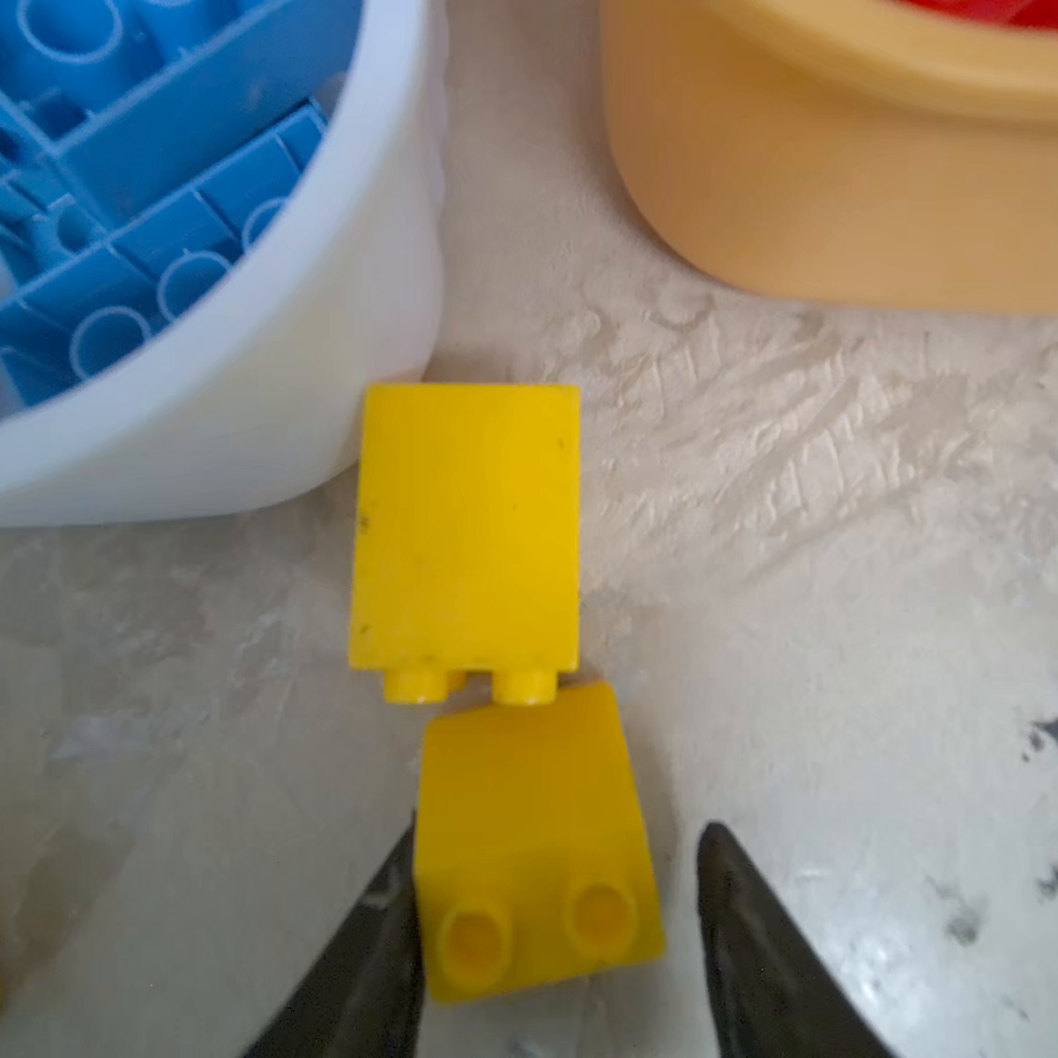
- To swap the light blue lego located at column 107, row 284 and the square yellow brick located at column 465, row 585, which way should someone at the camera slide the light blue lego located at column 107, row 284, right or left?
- right
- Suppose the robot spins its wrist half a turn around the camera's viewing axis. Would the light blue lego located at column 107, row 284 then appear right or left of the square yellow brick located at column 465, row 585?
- right
